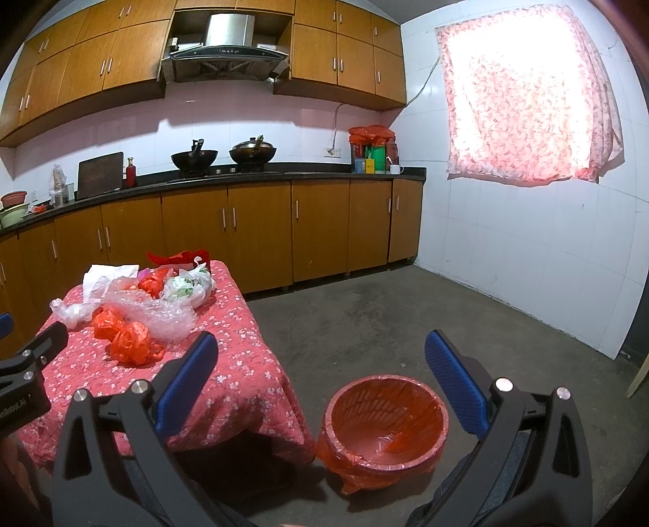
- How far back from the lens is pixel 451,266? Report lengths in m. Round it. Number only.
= 1.8
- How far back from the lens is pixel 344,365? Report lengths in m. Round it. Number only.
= 1.0
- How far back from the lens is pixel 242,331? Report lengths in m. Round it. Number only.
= 0.4
